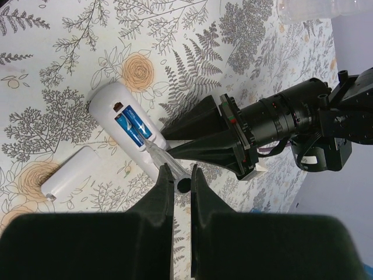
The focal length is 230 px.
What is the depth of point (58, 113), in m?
0.21
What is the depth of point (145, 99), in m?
0.27
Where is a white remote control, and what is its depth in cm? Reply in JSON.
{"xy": [119, 113], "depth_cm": 22.5}
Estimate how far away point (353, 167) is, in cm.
64.2
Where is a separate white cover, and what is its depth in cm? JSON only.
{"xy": [72, 174], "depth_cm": 22.8}
